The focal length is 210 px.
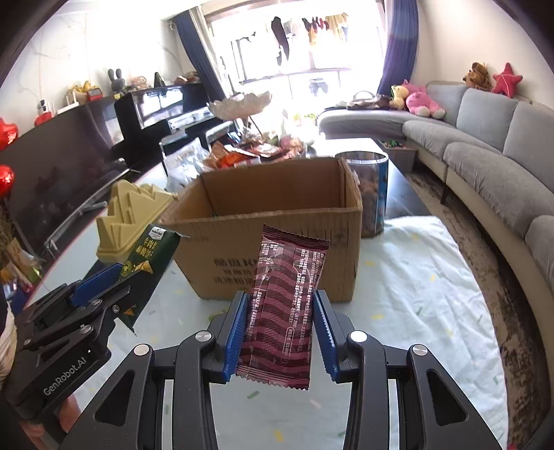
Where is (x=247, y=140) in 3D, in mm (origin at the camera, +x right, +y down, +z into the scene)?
(-104, -310, 622)

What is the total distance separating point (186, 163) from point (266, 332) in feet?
1.932

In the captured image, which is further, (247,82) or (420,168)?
(247,82)

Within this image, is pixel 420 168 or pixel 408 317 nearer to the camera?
pixel 408 317

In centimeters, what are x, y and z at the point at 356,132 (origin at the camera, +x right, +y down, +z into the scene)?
(65.6, -91.3, 158.7)

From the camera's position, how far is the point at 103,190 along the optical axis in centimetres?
118.3

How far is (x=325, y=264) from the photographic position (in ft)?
0.734

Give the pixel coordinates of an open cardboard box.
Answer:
(277, 222)

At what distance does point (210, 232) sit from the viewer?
0.710 ft

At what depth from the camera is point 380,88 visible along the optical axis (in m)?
1.869

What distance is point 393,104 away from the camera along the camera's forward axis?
1.680m

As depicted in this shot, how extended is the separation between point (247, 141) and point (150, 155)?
1.356m

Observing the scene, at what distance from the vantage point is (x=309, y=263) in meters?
0.123

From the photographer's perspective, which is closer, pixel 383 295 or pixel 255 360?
pixel 255 360

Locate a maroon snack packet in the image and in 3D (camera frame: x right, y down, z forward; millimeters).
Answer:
(282,305), at (1, 34, 105)

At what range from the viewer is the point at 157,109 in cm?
148.7

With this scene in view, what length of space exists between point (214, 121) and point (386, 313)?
2.418 m

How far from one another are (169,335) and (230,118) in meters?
0.532

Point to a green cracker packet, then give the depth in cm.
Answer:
(149, 258), 13.6 cm

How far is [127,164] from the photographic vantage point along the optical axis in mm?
1498
